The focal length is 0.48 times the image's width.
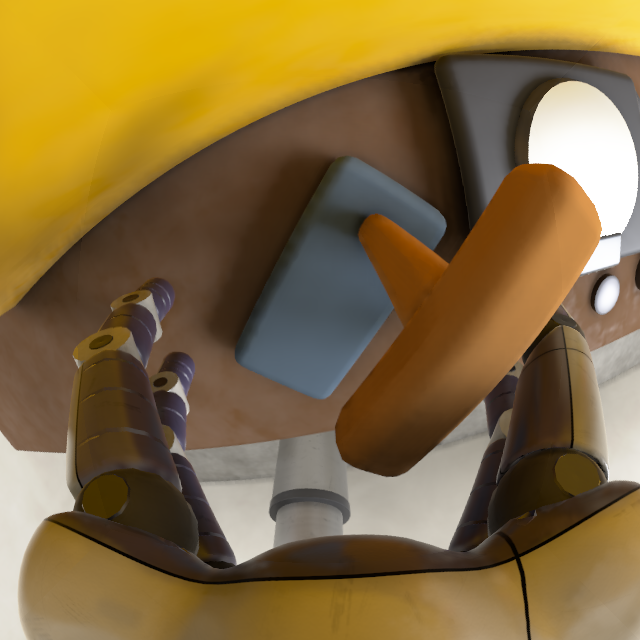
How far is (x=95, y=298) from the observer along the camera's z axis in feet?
0.81

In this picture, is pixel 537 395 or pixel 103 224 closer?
pixel 537 395

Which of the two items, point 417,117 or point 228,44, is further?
point 417,117

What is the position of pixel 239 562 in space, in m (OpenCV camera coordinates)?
(-0.390, 1.174, 1.141)

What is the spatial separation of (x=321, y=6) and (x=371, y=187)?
12.0 cm

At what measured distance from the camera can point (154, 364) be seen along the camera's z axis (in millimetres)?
279

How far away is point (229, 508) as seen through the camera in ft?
4.78

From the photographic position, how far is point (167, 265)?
0.23m

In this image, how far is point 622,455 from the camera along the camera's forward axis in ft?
2.98

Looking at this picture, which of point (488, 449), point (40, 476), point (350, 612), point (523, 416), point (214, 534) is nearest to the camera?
point (350, 612)

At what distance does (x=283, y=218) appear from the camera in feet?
0.71

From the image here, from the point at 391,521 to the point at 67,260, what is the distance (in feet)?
4.87

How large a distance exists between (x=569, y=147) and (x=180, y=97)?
0.24 meters

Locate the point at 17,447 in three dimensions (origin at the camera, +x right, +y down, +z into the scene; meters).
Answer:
(-0.662, 0.279, 0.402)

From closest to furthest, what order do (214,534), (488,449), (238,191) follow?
(214,534), (488,449), (238,191)

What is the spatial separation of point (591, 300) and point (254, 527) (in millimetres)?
1656

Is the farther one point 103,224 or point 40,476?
point 40,476

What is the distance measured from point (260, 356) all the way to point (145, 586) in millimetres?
204

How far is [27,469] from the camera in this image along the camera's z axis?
1046 mm

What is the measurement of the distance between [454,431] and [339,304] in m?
1.52

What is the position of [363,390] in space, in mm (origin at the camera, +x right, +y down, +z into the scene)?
(11, 18, 76)

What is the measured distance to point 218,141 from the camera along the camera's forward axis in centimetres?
19.0

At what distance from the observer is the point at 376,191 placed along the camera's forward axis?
0.18 m
